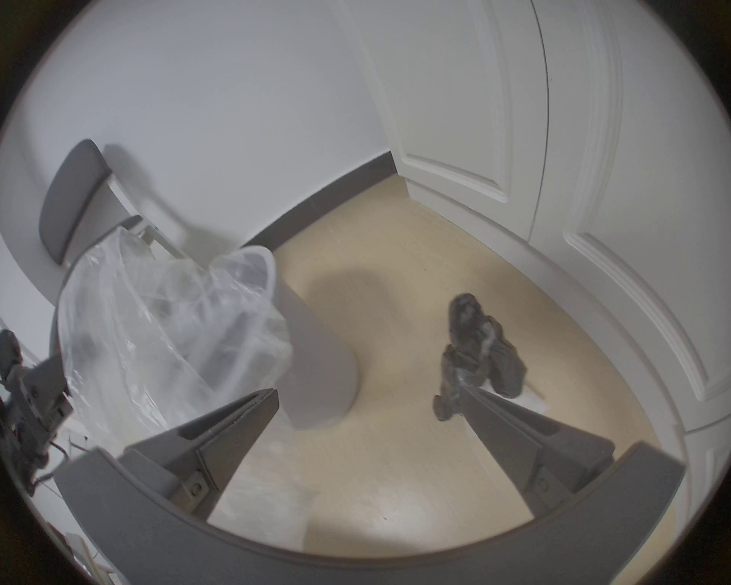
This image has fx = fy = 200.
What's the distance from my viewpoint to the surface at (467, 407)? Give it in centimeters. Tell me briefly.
Maybe 8.2cm.
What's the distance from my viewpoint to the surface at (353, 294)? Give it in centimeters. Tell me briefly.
Maybe 44.5cm.
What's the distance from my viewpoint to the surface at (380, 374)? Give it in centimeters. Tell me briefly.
Maybe 32.5cm.
